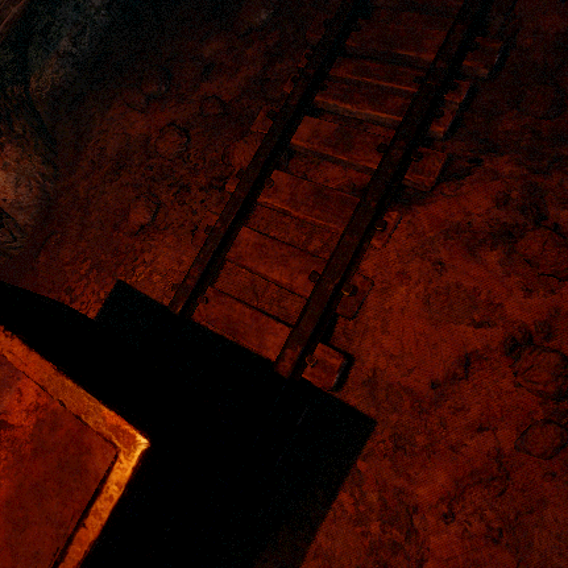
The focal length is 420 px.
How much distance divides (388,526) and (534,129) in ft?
7.37

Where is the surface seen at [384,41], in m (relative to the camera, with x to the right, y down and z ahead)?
(0.61, -1.52, 2.66)

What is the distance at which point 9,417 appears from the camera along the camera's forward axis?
167cm

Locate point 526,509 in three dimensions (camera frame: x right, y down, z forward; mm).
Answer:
(1065, 1001, 2069)

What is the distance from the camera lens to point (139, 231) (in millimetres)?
2714

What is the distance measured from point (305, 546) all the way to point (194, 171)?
2272mm

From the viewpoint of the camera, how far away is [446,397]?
2.19m

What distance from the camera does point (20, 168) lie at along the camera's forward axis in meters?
2.80

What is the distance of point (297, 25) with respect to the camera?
3151 millimetres

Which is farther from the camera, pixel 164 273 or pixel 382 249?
pixel 164 273

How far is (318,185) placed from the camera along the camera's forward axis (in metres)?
2.49

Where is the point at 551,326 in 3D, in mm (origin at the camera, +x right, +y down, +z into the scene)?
(1211, 186, 2108)

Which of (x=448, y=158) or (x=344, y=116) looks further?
(x=344, y=116)

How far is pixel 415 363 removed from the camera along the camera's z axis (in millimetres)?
2224

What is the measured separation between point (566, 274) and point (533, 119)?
1.02 meters

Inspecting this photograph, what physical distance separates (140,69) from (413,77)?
218 cm

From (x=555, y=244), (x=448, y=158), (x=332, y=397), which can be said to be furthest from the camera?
(x=448, y=158)

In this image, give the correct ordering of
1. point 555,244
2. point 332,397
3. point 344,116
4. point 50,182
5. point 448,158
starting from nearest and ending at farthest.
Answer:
point 555,244 → point 332,397 → point 448,158 → point 344,116 → point 50,182

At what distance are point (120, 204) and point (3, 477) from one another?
1.87 meters

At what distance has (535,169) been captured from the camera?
2.39m

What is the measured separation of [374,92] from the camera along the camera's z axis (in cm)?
258

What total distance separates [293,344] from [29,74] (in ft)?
9.93

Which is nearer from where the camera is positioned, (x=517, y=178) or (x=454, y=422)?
(x=454, y=422)
